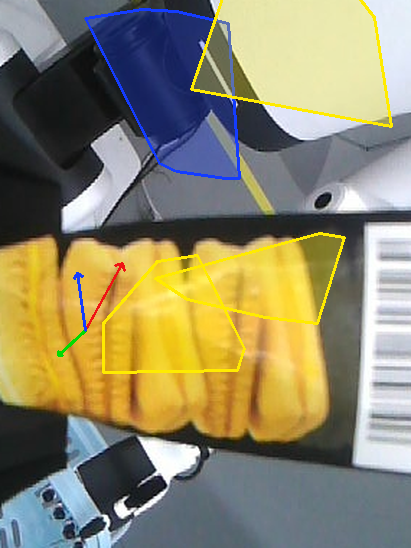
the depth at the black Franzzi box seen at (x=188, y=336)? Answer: Approximately 78 mm.
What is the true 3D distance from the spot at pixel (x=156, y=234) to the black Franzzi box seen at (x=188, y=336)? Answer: roughly 12 mm
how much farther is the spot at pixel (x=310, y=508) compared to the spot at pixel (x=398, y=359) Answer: 2125 mm behind.
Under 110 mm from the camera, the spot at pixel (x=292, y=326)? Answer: yes
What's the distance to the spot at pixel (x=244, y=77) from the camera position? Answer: Roughly 742 mm from the viewpoint.
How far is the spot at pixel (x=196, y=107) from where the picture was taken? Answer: It's roughly 908 mm from the lens.
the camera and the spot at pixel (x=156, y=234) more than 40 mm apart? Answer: yes
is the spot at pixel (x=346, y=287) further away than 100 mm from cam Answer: no
